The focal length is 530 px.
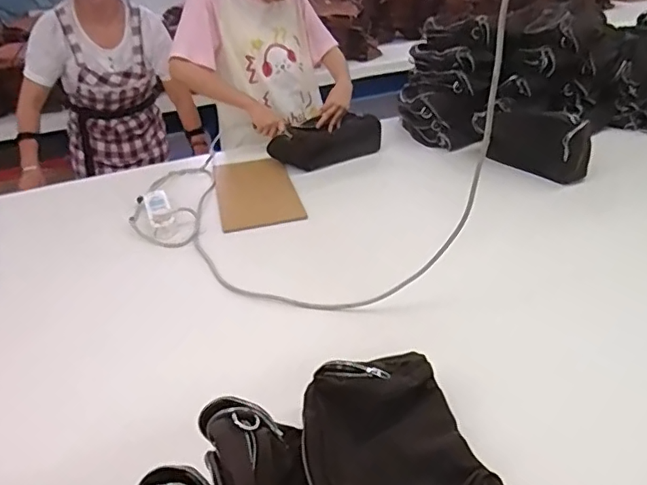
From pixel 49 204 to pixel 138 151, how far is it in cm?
80.5

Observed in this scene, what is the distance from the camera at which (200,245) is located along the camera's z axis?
1.115 metres

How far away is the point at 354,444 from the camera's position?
60.0cm

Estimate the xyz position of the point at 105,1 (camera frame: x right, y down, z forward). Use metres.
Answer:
(-0.690, -0.765, 1.676)

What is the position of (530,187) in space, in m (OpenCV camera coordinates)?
(0.468, -0.124, 1.197)

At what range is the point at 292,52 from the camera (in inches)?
65.56

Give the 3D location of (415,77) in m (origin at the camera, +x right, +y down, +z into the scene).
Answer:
(0.285, -0.512, 1.636)

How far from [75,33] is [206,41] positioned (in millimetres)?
481

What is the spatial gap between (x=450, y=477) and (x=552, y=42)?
1.255 metres

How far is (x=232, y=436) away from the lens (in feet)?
1.726

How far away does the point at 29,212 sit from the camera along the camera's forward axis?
128.8 centimetres

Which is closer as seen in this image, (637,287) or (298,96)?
(637,287)

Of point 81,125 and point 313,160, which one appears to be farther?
point 81,125

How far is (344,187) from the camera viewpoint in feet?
4.118

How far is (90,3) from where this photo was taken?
1.682 meters

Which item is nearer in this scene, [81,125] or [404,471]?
[404,471]

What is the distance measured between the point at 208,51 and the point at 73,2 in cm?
50.1

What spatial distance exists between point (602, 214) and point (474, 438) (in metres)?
0.688

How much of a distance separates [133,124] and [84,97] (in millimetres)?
202

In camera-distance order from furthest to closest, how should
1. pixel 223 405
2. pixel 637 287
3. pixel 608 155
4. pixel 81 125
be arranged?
pixel 81 125 > pixel 608 155 > pixel 637 287 > pixel 223 405

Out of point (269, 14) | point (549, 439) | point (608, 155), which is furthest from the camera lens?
point (269, 14)

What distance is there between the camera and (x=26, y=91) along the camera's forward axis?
5.718 feet

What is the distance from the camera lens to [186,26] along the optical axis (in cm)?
154.4
